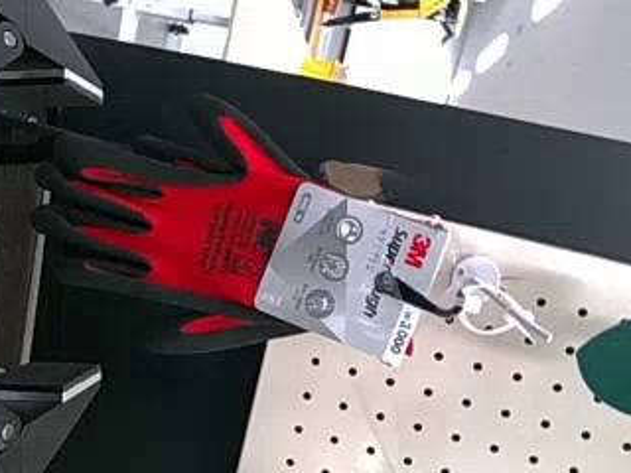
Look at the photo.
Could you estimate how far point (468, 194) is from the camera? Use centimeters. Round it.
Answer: Depth: 36 cm.
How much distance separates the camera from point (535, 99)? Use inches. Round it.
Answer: Close to 57 in.
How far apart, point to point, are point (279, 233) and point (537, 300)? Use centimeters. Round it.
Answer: It's about 20 cm.
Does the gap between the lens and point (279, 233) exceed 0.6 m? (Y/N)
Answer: N
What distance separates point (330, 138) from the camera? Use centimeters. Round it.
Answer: Point (330, 138) sits about 37 cm away.
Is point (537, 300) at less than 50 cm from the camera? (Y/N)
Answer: Y
